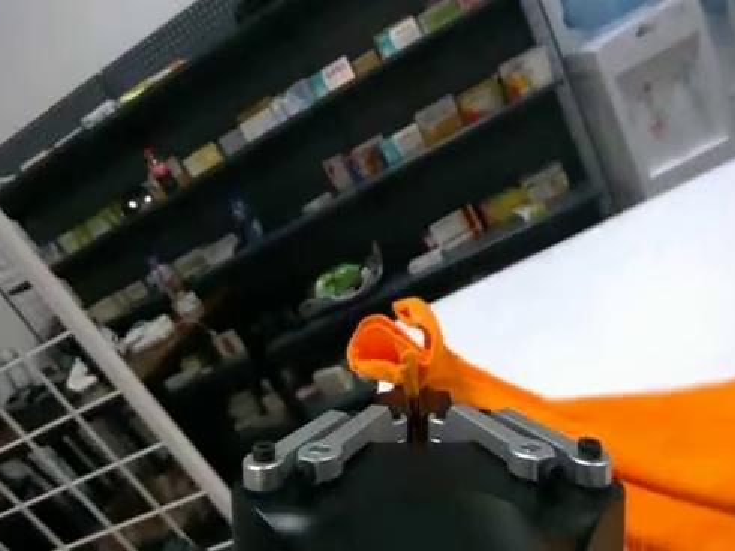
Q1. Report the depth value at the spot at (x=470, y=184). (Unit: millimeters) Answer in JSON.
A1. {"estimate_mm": 1856}

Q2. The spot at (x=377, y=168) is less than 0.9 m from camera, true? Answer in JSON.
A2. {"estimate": false}

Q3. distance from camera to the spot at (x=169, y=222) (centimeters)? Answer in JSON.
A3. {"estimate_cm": 204.7}

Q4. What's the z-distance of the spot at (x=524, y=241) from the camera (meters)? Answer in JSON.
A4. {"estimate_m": 1.863}

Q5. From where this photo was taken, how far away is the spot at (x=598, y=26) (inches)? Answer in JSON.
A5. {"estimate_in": 55.9}

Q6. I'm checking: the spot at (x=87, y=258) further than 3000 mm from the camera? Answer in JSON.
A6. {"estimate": false}

